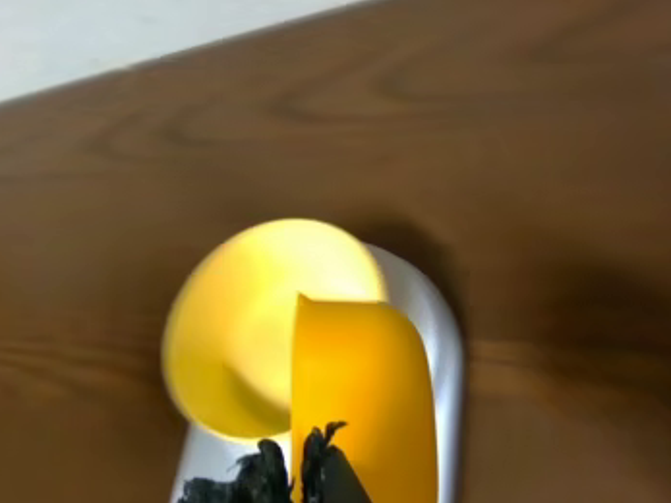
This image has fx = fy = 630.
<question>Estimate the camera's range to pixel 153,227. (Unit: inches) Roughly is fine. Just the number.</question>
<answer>20</answer>
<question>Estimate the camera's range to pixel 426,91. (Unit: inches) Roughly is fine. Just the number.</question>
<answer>18</answer>
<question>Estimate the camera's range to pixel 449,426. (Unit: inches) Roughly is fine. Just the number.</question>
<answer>13</answer>
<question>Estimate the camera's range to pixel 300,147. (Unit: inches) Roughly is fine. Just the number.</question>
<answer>19</answer>
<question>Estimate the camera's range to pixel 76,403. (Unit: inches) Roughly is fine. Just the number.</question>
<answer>17</answer>
